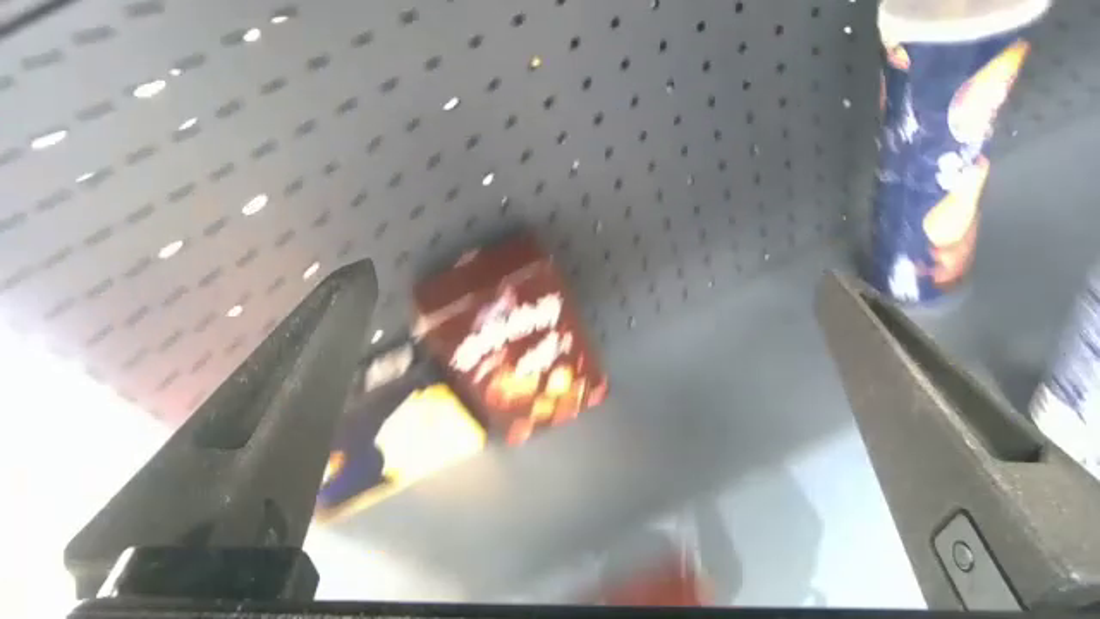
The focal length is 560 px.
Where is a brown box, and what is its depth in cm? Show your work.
Location: (499, 320)
Endpoints: (447, 372), (574, 309)
Apparent size = √((574 - 447)² + (372 - 309)²) = 142 px
Physical size ≈ 9.4 cm
Depth = focal length × physical size / apparent size = 560 × 9.4 / 142 = 37.1 cm
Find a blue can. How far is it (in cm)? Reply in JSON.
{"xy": [949, 78], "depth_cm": 29.2}
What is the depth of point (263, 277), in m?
0.343
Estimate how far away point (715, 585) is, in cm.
31.8
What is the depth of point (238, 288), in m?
0.341
